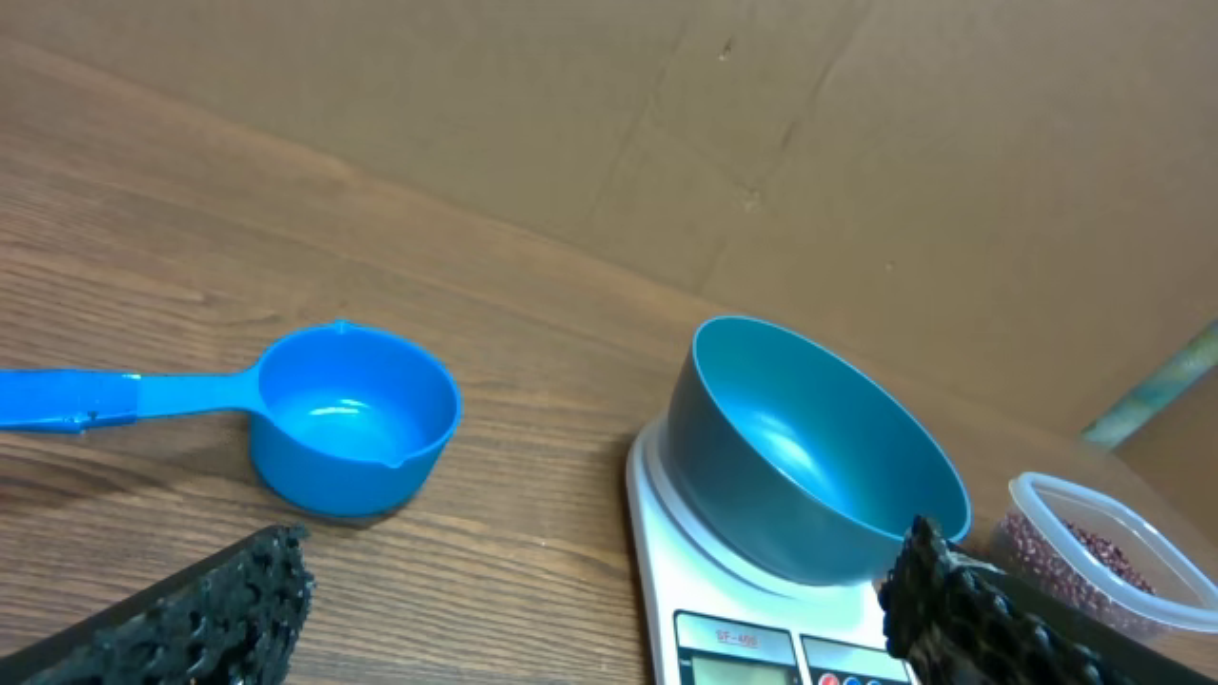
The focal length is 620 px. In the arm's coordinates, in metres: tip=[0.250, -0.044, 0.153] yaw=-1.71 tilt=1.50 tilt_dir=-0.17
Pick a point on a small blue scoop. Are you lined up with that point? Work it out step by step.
Small blue scoop: at (349, 396)
Spot straight below the gripper: below the image
Error right in the image ≈ -0.072 m
Error up in the image ≈ 0.186 m
Image right, in the arm's axes = (cos(yaw), sin(yaw)) = (cos(-1.71), sin(-1.71)) = (-0.139, -0.990)
Image up, in the arm's axes = (-sin(yaw), cos(yaw)) = (0.990, -0.139)
Move = error right * image right + error up * image up = -0.072 * (-0.139, -0.990) + 0.186 * (0.990, -0.139) = (0.194, 0.045) m
Goal = tip + move = (0.250, -0.044) + (0.194, 0.045) = (0.444, 0.001) m
Distance to move = sqrt(0.194^2 + 0.045^2) = 0.199 m
Lined up (within 0.02 m)? 0.199 >= 0.02, so no
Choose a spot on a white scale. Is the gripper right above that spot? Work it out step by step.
White scale: at (750, 628)
Spot straight below the gripper: below the image
Error right in the image ≈ 0.147 m
Error up in the image ≈ 0.122 m
Image right, in the arm's axes = (cos(yaw), sin(yaw)) = (cos(-1.71), sin(-1.71)) = (-0.139, -0.990)
Image up, in the arm's axes = (-sin(yaw), cos(yaw)) = (0.990, -0.139)
Move = error right * image right + error up * image up = 0.147 * (-0.139, -0.990) + 0.122 * (0.990, -0.139) = (0.100, -0.162) m
Goal = tip + move = (0.250, -0.044) + (0.100, -0.162) = (0.350, -0.206) m
Distance to move = sqrt(0.100^2 + (-0.162)^2) = 0.190 m
Lined up (within 0.02 m)? 0.190 >= 0.02, so no
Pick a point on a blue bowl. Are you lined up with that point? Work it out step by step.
Blue bowl: at (805, 465)
Spot straight below the gripper: below the image
Error right in the image ≈ 0.200 m
Error up in the image ≈ 0.242 m
Image right, in the arm's axes = (cos(yaw), sin(yaw)) = (cos(-1.71), sin(-1.71)) = (-0.139, -0.990)
Image up, in the arm's axes = (-sin(yaw), cos(yaw)) = (0.990, -0.139)
Move = error right * image right + error up * image up = 0.200 * (-0.139, -0.990) + 0.242 * (0.990, -0.139) = (0.212, -0.232) m
Goal = tip + move = (0.250, -0.044) + (0.212, -0.232) = (0.462, -0.276) m
Distance to move = sqrt(0.212^2 + (-0.232)^2) = 0.314 m
Lined up (within 0.02 m)? 0.314 >= 0.02, so no
